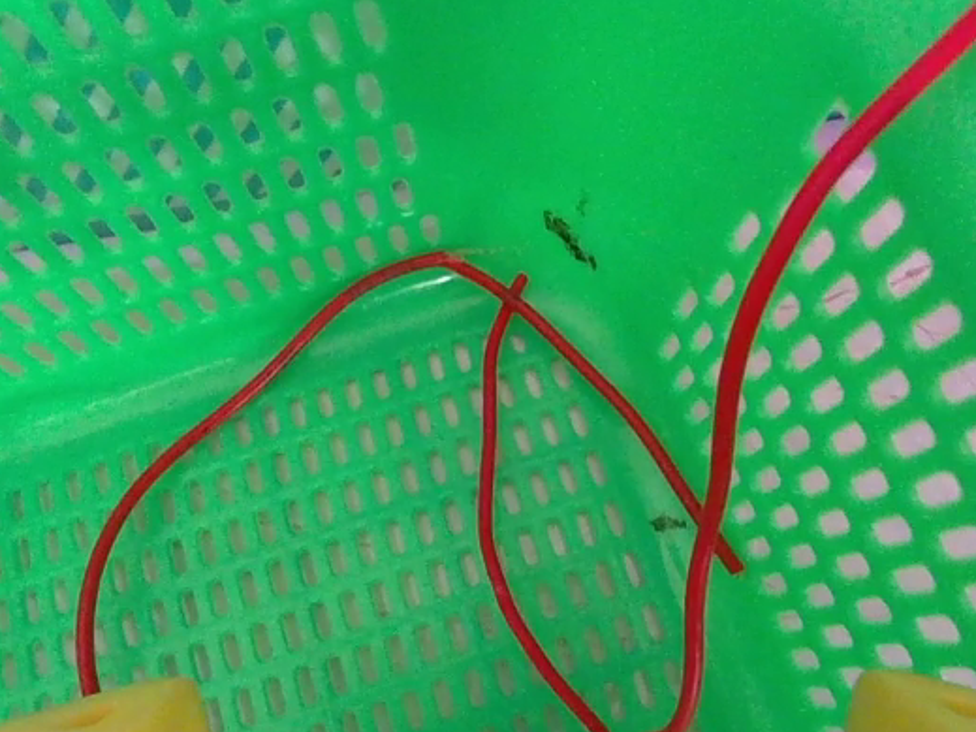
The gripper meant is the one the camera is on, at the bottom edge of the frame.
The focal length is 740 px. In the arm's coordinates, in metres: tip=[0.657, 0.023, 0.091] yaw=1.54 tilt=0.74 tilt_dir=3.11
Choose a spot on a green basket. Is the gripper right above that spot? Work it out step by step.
Green basket: at (202, 170)
Going straight down, the gripper lands at: (523, 688)
Error right in the picture ~ -0.055 m
Error up in the picture ~ 0.088 m
Picture right, in the arm's axes = (cos(yaw), sin(yaw)) = (cos(1.54), sin(1.54)) = (0.031, 1.000)
Picture up, in the arm's axes = (-sin(yaw), cos(yaw)) = (-1.000, 0.031)
Move = error right * picture right + error up * picture up = -0.055 * (0.031, 1.000) + 0.088 * (-1.000, 0.031) = (-0.090, -0.052) m
New position = tip + move = (0.657, 0.023) + (-0.090, -0.052) = (0.567, -0.029) m
Distance to move = sqrt((-0.090)**2 + (-0.052)**2) = 0.104 m
Lined up (within 0.02 m)? 0.104 >= 0.02, so no
